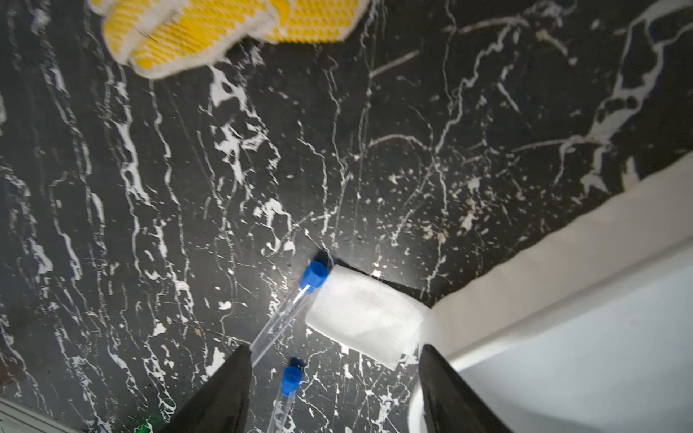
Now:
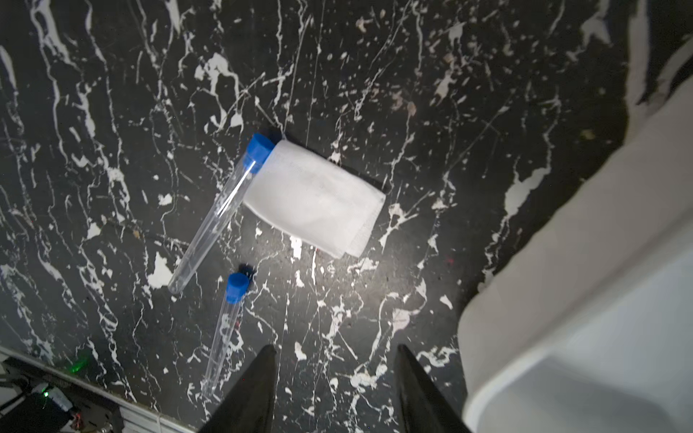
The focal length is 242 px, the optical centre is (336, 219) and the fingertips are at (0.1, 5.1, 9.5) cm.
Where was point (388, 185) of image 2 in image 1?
[426, 295]
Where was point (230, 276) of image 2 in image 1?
[284, 371]
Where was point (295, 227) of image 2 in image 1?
[349, 337]
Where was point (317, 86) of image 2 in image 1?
[358, 221]
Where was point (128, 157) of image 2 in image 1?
[194, 272]
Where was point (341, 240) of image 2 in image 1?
[391, 347]
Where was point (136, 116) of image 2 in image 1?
[202, 243]
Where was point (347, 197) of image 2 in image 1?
[394, 310]
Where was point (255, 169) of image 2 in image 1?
[309, 289]
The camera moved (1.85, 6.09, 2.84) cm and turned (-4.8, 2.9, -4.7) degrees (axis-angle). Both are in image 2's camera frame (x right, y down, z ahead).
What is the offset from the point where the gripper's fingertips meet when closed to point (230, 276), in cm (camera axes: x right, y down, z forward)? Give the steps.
In image 1: (284, 371)
Lens distortion: small, but non-square pixels can throw off triangulation
Estimated depth ~ 19.5 cm
Right of the camera ~ -8.5 cm
Down from the camera ~ 4.3 cm
From the fingertips = (right, down, depth) - fingertips = (-8.5, 4.3, 19.5) - (0.1, 5.1, 9.5) = (-8.6, -0.8, 10.0) cm
Between the fingers? no
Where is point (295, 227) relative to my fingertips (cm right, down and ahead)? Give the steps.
In image 1: (349, 337)
Lens distortion: small, but non-square pixels can throw off triangulation
Estimated depth ~ 16.8 cm
Right of the camera = (x - centre x) * depth / focal length = (295 - 336) * 16.8 / 242 = -2.8 cm
Down from the camera = (y - centre y) * depth / focal length = (227 - 219) * 16.8 / 242 = 0.6 cm
From the fingertips = (right, down, depth) - fingertips = (-2.8, 0.6, 16.8) - (0.1, 5.1, 9.5) = (-2.9, -4.5, 7.3) cm
Between the fingers? no
